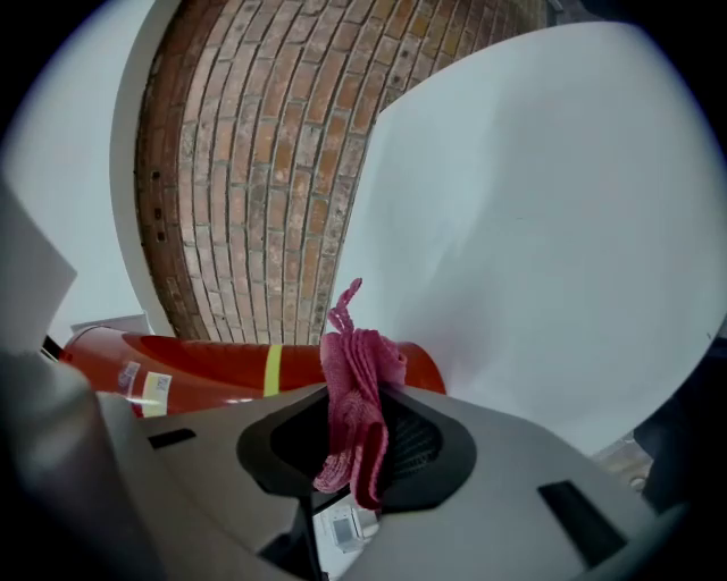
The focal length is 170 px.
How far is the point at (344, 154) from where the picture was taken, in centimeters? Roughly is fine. 39 centimeters
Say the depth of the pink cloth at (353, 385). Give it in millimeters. 94 millimeters
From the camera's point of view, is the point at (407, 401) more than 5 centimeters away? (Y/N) Y
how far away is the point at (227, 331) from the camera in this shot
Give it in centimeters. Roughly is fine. 64 centimeters
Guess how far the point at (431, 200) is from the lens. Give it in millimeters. 176 millimeters
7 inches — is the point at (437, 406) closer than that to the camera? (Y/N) Y
